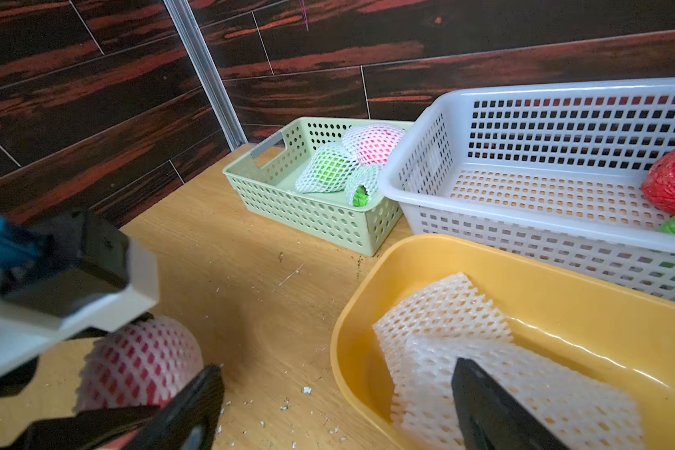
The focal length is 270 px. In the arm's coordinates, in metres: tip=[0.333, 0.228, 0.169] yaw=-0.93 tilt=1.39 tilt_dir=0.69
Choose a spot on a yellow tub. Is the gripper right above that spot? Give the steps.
Yellow tub: pixel (567, 293)
Going straight down, the gripper lands: below the image
Gap right in the image ≈ 0.162 m
Gap up in the image ≈ 0.093 m
Image right, in the arm's axes = (cos(yaw), sin(yaw)) = (cos(-0.93), sin(-0.93)) = (0.598, -0.802)
Image up, in the arm's axes = (-sin(yaw), cos(yaw)) = (0.802, 0.598)
Move = gap right × image right + gap up × image up = 0.162 × (0.598, -0.802) + 0.093 × (0.802, 0.598) = (0.171, -0.074) m
New position = tip + move = (0.333, 0.228) + (0.171, -0.074) = (0.504, 0.154) m
Length of the move = √(0.171² + (-0.074)²) = 0.186 m
Lined up (within 0.02 m)? 0.186 ≥ 0.02, so no
